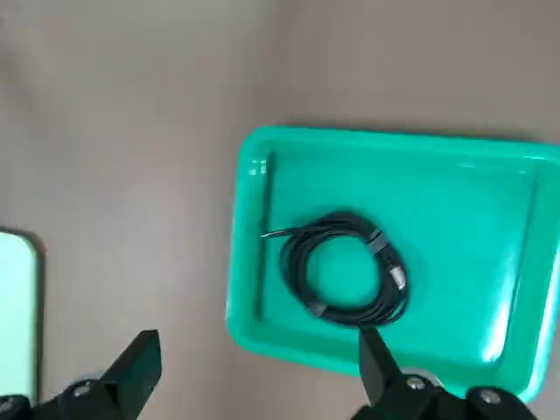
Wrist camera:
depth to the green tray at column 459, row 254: 35.9 centimeters.
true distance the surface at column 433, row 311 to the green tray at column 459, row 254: 6.9 centimeters.
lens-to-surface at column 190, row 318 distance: 45.4 centimeters.
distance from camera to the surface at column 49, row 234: 50.4 centimeters.
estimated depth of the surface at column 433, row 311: 37.1 centimeters.
